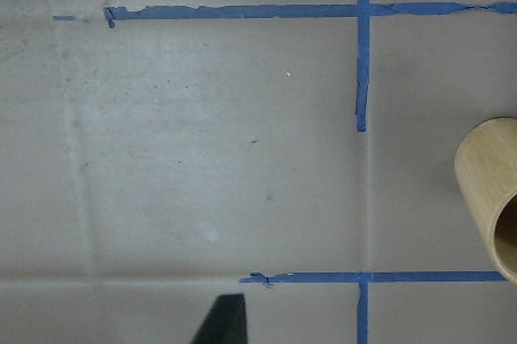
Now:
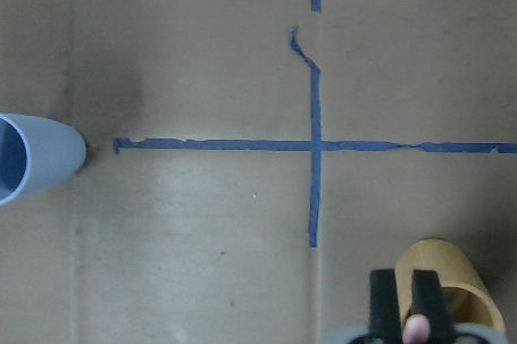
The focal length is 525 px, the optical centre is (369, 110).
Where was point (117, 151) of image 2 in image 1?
[112, 24]
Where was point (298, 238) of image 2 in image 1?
[344, 123]
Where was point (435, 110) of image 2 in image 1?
out of view
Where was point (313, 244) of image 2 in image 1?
[361, 128]
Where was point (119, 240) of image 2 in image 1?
[127, 131]
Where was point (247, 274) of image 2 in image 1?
[285, 164]
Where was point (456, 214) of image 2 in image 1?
out of view
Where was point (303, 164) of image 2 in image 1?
[348, 33]
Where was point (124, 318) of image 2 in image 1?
[144, 218]
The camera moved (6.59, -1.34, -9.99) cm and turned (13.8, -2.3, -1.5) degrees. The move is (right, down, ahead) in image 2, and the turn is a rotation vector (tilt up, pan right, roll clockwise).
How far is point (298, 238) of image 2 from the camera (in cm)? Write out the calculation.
Match in image 1: (344, 123)
Lens distortion: small
With the camera's turn undone = (344, 123) rotated by (-13.8, 2.3, 1.5) degrees = (363, 252)
Disparity in x = 363 - 298 = 65 px
Pixels from centre = 363 - 369 = -6 px
Depth = (focal length × move right - pixels from centre × move ahead) / disparity = (525 × 6.59 - (-6) × (-9.99)) / 65 = (3459.75 - 59.94) / 65 = 3399.81 / 65 = 52.3 cm
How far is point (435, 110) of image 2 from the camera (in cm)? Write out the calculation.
Match in image 1: out of view, so can't triangulate
Depth ≈ 52.2 cm
